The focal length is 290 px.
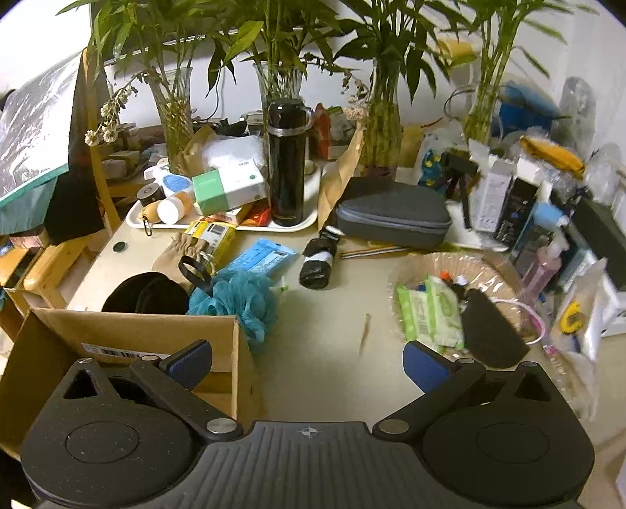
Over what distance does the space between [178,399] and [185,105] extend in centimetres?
70.9

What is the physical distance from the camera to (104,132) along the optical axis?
1.254 feet

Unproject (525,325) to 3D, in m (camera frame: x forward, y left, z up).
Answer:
(0.369, -0.346, -0.085)

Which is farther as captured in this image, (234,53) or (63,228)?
(63,228)

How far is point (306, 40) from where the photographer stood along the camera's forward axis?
0.473 metres

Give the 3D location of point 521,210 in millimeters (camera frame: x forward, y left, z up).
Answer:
(462, -422, 122)

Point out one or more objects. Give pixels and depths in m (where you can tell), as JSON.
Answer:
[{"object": "teal mesh sponge", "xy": [238, 298]}, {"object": "tan drawstring pouch", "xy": [176, 252]}, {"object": "black flask", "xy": [288, 160], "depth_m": 0.477}, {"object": "black cap", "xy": [147, 292], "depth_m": 0.338}, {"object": "white tray", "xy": [250, 226], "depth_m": 0.559}, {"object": "open cardboard box", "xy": [129, 345], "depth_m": 0.249}]

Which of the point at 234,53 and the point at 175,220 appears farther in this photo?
the point at 175,220

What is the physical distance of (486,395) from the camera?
74 mm

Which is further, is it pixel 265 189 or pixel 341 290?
pixel 265 189

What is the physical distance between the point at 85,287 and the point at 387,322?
1.844 ft

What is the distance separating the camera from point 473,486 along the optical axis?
0.115 ft

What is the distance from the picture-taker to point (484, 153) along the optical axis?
47.9 cm

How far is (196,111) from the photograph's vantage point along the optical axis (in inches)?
41.38

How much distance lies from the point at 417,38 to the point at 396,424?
66.8cm

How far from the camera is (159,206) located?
1.745 ft

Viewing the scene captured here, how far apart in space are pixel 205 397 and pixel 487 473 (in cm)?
35.6

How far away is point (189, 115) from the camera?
596mm
